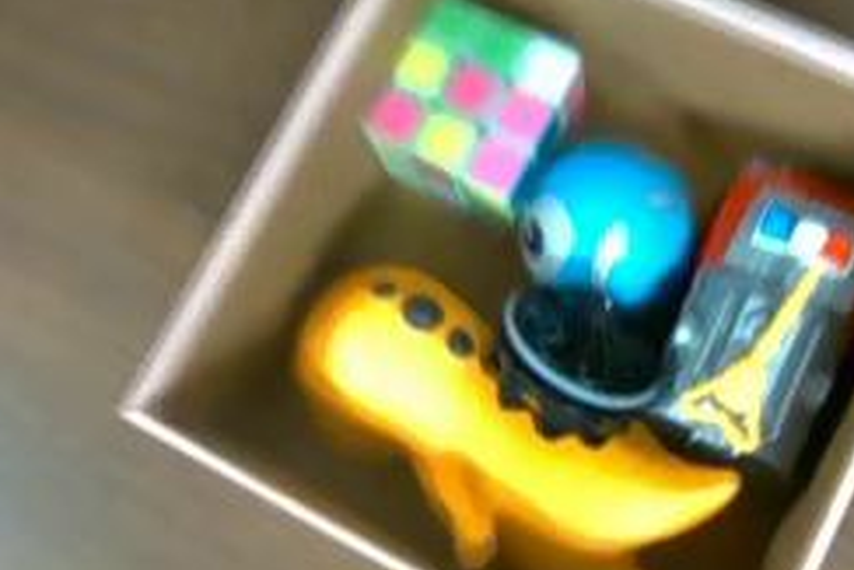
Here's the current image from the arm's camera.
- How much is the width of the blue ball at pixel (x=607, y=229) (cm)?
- 5.5 cm.
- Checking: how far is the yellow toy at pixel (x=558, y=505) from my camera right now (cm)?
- 33.9 cm.
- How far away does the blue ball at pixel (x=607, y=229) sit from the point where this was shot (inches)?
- 14.4 in.
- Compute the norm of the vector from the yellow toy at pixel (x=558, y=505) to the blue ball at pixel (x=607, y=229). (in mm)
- 88 mm.
